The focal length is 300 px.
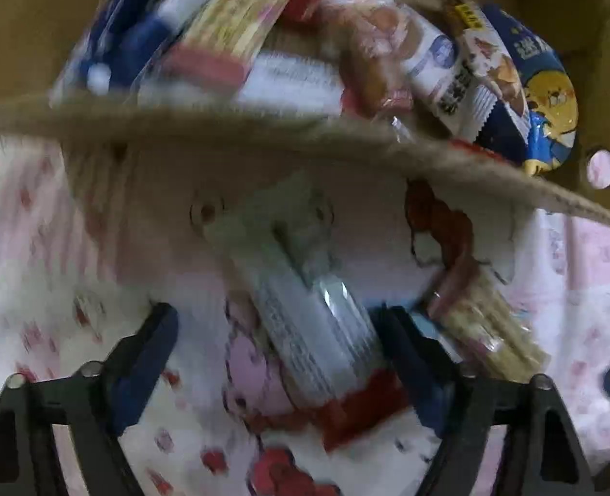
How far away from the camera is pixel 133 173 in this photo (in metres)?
0.109

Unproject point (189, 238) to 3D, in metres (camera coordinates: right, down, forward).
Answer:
(-0.045, -0.004, 0.111)

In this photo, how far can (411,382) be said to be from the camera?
8.5 cm

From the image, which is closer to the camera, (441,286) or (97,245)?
(97,245)

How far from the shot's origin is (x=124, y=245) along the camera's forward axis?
4.14 inches

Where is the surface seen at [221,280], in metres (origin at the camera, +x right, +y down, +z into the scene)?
(-0.032, 0.013, 0.111)

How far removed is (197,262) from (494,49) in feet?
0.504

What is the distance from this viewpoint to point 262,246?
115mm

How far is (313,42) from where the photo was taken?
10.6 centimetres

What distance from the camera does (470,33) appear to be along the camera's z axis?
9.0cm

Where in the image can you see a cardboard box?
[229,127]

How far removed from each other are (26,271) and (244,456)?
0.129 metres

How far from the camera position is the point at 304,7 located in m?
0.095

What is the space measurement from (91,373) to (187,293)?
5.2cm

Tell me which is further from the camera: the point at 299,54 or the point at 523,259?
the point at 523,259

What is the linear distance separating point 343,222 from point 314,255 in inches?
0.72

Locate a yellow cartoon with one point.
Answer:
(539, 102)

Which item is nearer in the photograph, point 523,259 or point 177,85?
point 177,85

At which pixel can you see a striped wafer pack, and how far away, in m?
(248, 10), 0.087 m

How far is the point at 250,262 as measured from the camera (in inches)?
4.48
